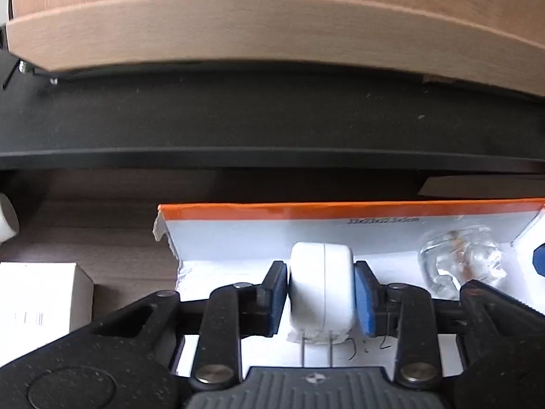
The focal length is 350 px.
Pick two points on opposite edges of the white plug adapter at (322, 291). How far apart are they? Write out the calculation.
Actual size: about 4.4 cm
Edge pixels: (321, 343), (323, 243)
Size in the image = sqrt((323 - 321)^2 + (343 - 243)^2) = 100 px
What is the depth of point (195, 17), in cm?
14.9
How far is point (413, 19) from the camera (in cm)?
16.5
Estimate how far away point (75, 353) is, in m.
0.056
